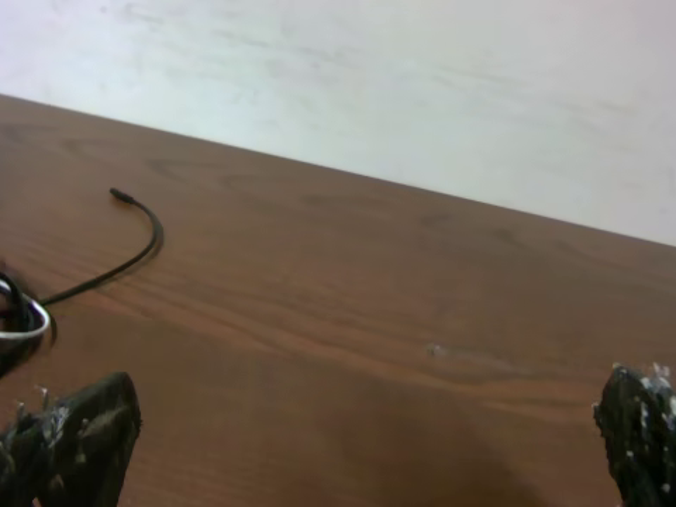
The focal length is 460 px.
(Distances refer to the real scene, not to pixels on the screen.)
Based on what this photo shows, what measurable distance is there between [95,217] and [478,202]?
0.447 metres

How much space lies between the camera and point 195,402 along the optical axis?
286mm

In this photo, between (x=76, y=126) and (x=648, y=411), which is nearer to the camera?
(x=648, y=411)

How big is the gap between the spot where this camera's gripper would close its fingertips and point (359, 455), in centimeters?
19.3

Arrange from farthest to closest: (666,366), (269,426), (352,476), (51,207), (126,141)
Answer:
(126,141), (51,207), (666,366), (269,426), (352,476)

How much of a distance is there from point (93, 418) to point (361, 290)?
32.6 cm

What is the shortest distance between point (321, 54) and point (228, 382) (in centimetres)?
41.4

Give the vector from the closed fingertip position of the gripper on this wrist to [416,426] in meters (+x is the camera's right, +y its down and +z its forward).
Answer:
(0.046, 0.076, 0.196)

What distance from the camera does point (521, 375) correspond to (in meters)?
0.340

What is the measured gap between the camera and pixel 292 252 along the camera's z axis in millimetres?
439

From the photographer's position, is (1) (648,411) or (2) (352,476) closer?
(1) (648,411)

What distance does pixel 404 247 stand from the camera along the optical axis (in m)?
0.475

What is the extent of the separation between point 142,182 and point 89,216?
3.37 inches

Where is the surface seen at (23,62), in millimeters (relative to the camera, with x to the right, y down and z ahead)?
(-430, -262, 642)

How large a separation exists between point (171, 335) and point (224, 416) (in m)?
0.081

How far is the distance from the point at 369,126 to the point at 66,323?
1.325 ft

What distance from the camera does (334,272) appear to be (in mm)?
421

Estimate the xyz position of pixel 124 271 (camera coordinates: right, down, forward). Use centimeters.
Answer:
(-17.3, 1.4, 38.1)

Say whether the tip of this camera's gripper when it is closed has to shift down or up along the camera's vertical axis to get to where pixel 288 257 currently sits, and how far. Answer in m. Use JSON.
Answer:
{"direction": "up", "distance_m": 0.031}

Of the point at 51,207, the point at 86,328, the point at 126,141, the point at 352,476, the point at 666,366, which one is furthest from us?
the point at 126,141

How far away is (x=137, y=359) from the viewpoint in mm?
308

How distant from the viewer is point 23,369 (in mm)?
289

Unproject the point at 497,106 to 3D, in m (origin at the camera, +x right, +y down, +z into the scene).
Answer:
(0.193, -0.177, 0.538)

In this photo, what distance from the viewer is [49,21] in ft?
1.984

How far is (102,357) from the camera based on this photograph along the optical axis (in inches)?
12.02

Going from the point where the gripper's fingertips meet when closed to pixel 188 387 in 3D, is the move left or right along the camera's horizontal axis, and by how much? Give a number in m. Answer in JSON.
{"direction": "left", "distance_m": 0.099}

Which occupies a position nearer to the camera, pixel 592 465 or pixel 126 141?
pixel 592 465
